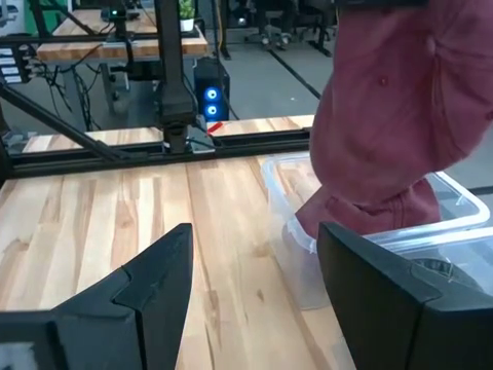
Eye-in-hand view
Input: How far would my fingertips travel in a straight line to get to the pink hat near (x=407, y=123)? [centimeters]
Output: 25.7
